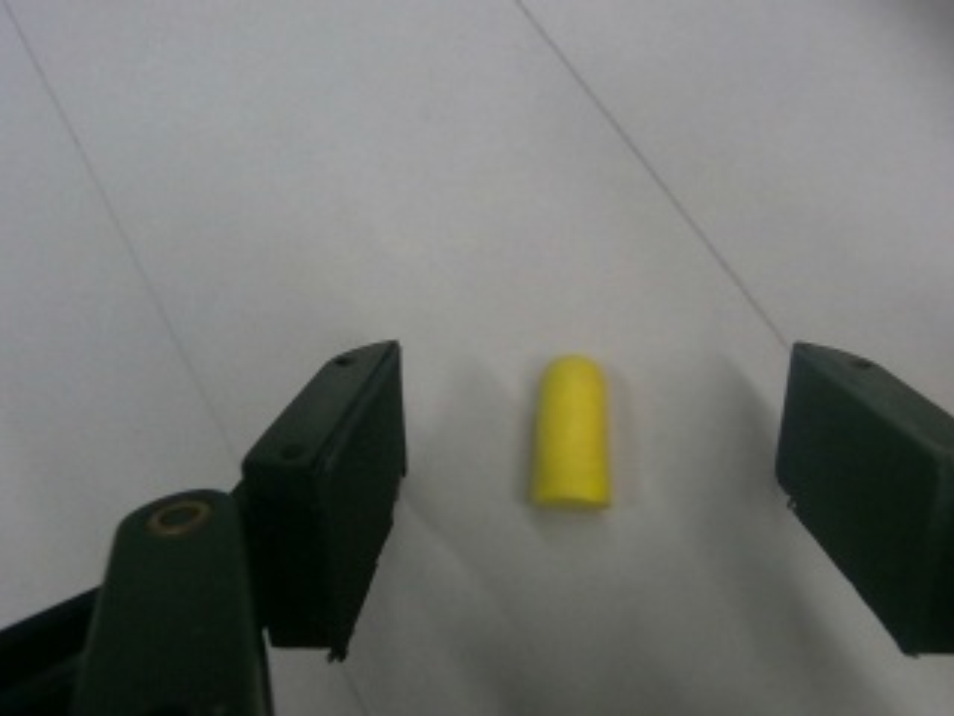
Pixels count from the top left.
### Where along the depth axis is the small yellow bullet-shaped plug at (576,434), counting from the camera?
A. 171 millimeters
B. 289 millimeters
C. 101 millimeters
C. 101 millimeters

